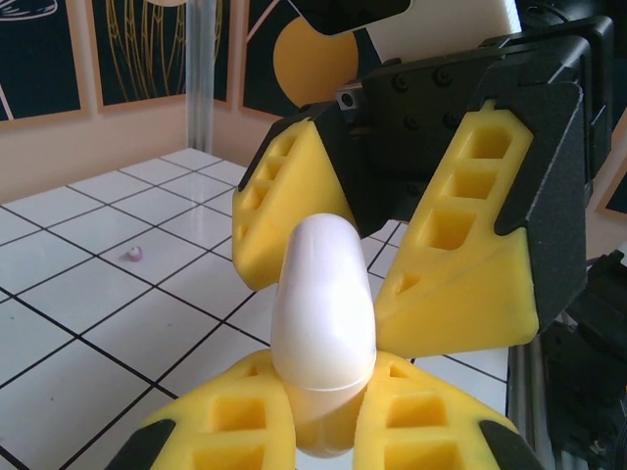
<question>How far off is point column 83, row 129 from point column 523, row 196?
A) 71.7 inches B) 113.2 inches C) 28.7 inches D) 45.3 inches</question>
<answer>C</answer>
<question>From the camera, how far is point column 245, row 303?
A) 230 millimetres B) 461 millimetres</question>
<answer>B</answer>
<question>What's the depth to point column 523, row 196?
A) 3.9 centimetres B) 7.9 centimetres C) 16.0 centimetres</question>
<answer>B</answer>
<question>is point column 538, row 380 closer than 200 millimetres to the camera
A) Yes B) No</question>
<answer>B</answer>
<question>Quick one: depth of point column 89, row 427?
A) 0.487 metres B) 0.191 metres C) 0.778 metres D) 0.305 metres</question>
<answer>D</answer>
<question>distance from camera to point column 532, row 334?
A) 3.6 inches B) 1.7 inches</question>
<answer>A</answer>
